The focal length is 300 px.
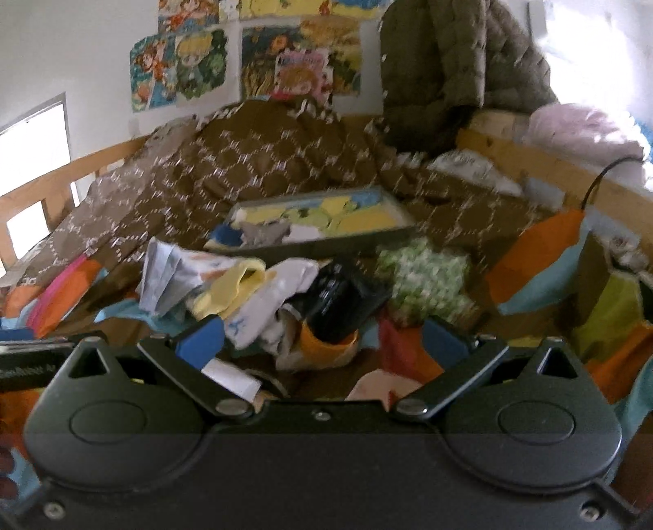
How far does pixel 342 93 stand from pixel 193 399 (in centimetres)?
136.8

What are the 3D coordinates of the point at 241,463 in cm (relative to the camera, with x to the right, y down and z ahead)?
(-1.5, 3.5, 4.0)

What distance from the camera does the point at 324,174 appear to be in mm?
803

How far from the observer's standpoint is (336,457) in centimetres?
4.3

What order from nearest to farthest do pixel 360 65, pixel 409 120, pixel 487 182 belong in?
pixel 487 182, pixel 409 120, pixel 360 65

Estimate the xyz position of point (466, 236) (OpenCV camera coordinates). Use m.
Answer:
(0.241, -0.037, 0.503)

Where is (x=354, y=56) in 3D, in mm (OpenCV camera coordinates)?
(97, -898, 1130)

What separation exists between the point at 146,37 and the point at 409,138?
130.9 cm

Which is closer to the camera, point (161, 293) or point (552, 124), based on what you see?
point (161, 293)

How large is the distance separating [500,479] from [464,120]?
0.95m

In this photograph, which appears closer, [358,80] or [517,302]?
[517,302]

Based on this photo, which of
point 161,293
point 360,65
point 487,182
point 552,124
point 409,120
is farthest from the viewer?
point 360,65

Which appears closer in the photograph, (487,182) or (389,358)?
(389,358)

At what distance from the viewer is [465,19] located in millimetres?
646

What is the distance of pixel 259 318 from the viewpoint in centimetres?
28.9

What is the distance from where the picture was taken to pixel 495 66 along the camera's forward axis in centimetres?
73.1

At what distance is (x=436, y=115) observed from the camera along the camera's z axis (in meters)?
0.82

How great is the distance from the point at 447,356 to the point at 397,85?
1.02 meters

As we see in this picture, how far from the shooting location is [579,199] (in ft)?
1.33

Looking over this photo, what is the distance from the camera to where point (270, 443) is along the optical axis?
4.6 centimetres

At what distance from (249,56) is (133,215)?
36.57 inches

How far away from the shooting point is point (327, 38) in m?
1.08

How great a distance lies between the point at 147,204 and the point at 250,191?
270mm
